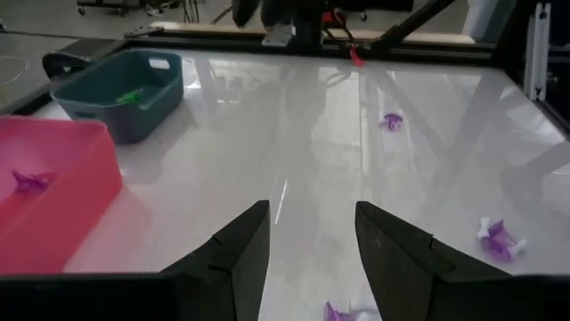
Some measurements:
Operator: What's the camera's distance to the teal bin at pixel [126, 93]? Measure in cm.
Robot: 42.7 centimetres
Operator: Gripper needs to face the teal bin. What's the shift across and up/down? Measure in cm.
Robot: 25.2 centimetres to the left and 0.8 centimetres up
